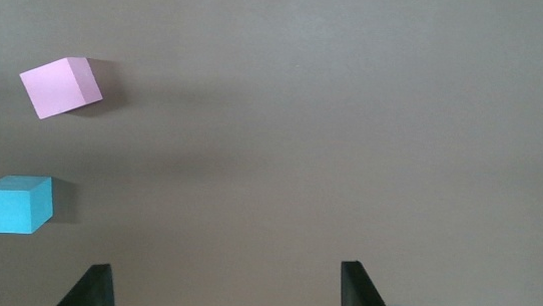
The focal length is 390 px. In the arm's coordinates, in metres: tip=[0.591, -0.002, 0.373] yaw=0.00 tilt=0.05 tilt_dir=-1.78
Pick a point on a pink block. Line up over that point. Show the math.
Pink block: at (62, 87)
Going straight down, the gripper lands at: (245, 125)
Gap right in the image ≈ -0.218 m
Gap up in the image ≈ 0.059 m
Image right, in the arm's axes = (cos(yaw), sin(yaw)) = (cos(0.00), sin(0.00)) = (1.000, 0.000)
Image up, in the arm's axes = (-sin(yaw), cos(yaw)) = (0.000, 1.000)
Move = gap right × image right + gap up × image up = -0.218 × (1.000, 0.000) + 0.059 × (0.000, 1.000) = (-0.218, 0.059) m
Target = tip + move = (0.591, -0.002) + (-0.218, 0.059) = (0.373, 0.057) m
Length of the move = √((-0.218)² + 0.059²) = 0.226 m
Already lined up (within 0.02 m)? 0.226 ≥ 0.02, so no
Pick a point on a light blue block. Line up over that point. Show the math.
Light blue block: at (17, 205)
Going straight down, the gripper lands at: (245, 125)
Gap right in the image ≈ -0.291 m
Gap up in the image ≈ -0.088 m
Image right, in the arm's axes = (cos(yaw), sin(yaw)) = (cos(0.00), sin(0.00)) = (1.000, 0.000)
Image up, in the arm's axes = (-sin(yaw), cos(yaw)) = (0.000, 1.000)
Move = gap right × image right + gap up × image up = -0.291 × (1.000, 0.000) + (-0.088) × (0.000, 1.000) = (-0.291, -0.088) m
Target = tip + move = (0.591, -0.002) + (-0.291, -0.088) = (0.300, -0.090) m
Length of the move = √((-0.291)² + (-0.088)²) = 0.304 m
Already lined up (within 0.02 m)? 0.304 ≥ 0.02, so no
